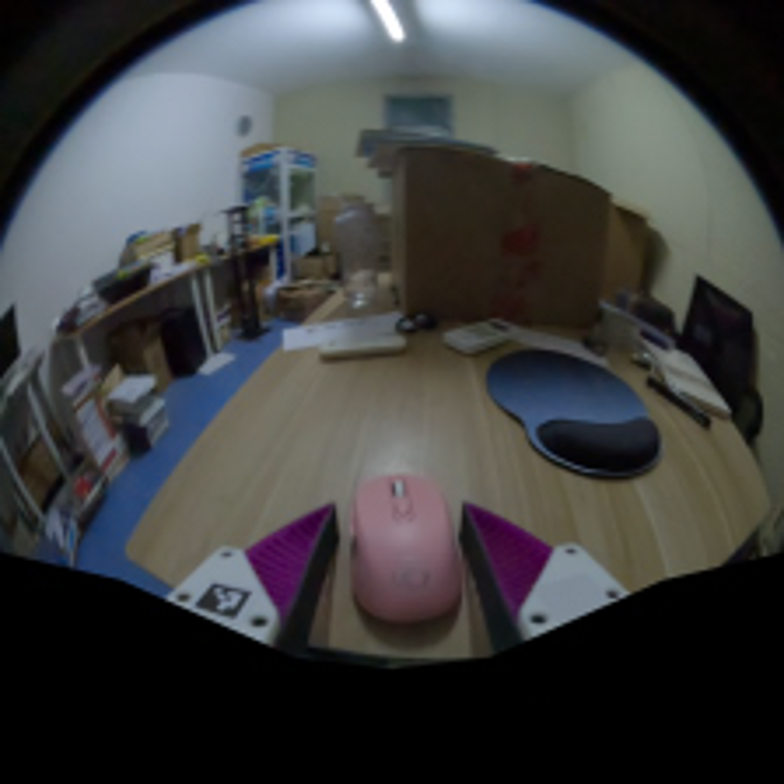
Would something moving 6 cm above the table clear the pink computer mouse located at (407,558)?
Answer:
yes
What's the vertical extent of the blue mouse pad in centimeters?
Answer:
~2.5 cm
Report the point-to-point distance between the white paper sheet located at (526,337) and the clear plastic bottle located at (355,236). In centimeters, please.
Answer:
~37.0 cm
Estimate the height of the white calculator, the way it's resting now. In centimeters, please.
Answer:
~1.7 cm
